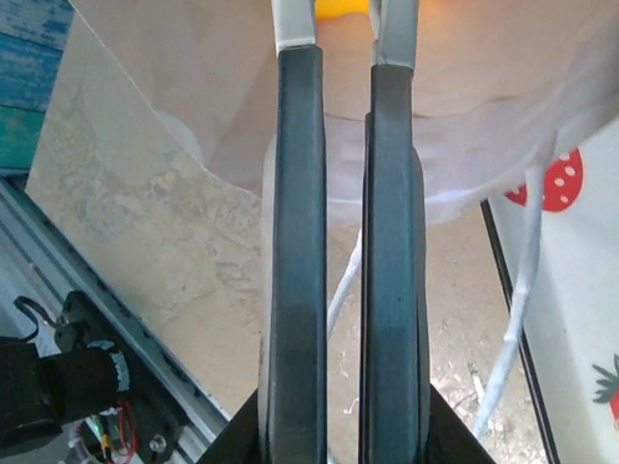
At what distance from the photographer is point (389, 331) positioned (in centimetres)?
7.7

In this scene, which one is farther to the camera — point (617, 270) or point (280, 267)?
point (617, 270)

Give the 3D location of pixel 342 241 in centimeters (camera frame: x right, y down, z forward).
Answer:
(2.3, 0.7, 33.7)

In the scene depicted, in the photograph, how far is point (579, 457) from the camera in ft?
0.81

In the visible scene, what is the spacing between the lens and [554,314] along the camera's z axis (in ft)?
0.83

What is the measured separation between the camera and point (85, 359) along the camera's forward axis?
0.45 metres

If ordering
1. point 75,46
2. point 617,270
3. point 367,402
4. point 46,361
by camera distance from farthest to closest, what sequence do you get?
point 75,46 > point 46,361 > point 617,270 > point 367,402

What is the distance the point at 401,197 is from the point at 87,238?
1.642 ft

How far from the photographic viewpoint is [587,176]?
0.25 meters

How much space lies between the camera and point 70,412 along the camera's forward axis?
1.385 ft

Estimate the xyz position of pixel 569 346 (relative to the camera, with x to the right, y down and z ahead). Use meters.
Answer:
(0.138, 0.061, 0.250)

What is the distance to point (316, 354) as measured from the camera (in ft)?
0.25

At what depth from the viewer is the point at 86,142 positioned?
0.52 meters

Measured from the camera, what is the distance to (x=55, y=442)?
1.820 ft

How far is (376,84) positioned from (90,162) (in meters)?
0.49

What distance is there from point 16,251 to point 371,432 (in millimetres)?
645

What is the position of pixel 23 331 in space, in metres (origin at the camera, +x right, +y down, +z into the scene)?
(-0.341, 0.119, 0.598)

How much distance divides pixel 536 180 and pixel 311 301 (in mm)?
219

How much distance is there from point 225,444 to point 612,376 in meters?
0.24

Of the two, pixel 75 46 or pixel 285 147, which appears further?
pixel 75 46

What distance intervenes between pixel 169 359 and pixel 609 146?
0.39 meters

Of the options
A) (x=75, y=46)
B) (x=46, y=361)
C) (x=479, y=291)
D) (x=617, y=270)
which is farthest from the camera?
(x=75, y=46)

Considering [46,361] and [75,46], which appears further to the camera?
[75,46]
